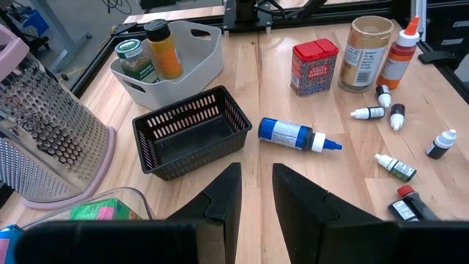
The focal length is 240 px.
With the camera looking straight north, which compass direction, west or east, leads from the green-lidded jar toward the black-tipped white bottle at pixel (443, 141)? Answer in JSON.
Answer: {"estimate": "east"}
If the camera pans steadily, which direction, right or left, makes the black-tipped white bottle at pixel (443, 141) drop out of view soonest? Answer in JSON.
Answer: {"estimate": "left"}
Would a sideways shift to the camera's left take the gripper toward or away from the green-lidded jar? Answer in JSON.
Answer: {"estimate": "toward"}
